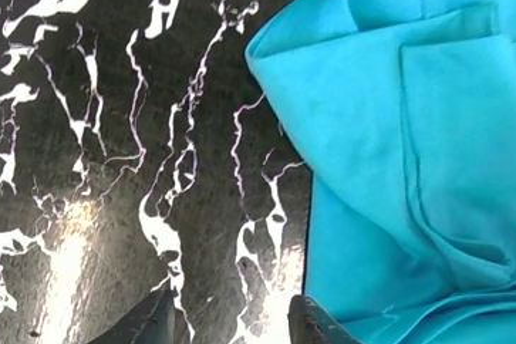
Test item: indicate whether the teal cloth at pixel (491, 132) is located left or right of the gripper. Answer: right
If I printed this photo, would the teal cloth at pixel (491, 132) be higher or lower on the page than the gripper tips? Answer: higher
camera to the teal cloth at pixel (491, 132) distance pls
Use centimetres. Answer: 29.2 cm
